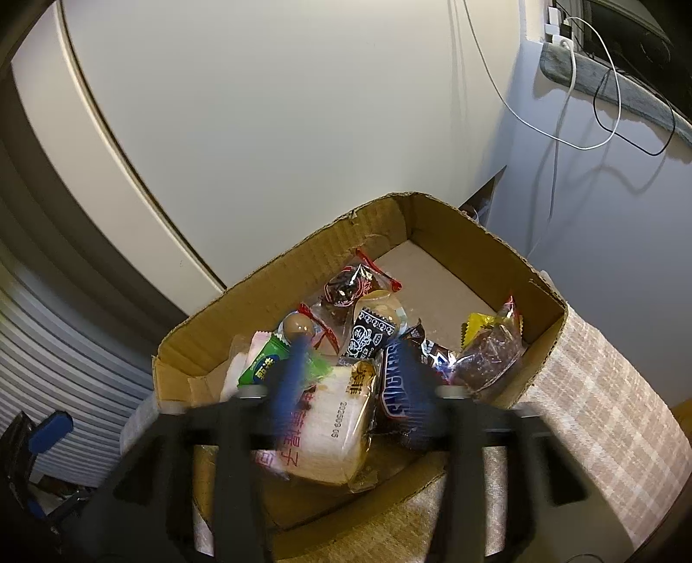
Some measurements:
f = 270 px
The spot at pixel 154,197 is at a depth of 0.14 m.
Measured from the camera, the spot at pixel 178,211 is 0.16 m away.
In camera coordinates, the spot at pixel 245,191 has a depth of 0.19 m.
